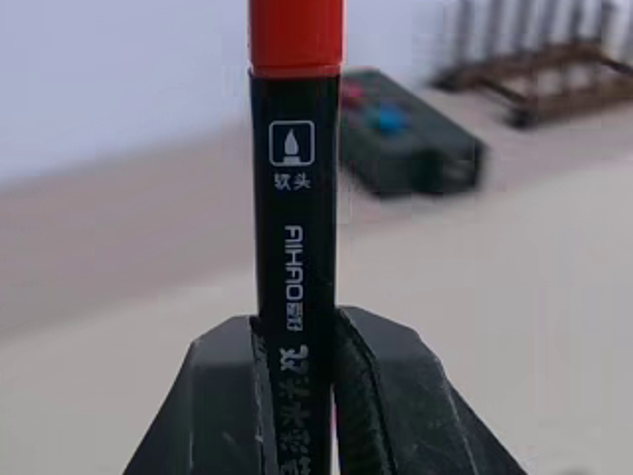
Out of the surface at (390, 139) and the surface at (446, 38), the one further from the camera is the surface at (446, 38).
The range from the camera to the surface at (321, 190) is 9.3 cm.
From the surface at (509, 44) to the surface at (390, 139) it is 27.0 cm.
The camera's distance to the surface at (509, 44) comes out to 79.0 cm.
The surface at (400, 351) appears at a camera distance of 8.7 cm.
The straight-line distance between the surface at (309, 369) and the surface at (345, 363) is 0.8 cm.
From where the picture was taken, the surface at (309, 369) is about 9.9 cm away.
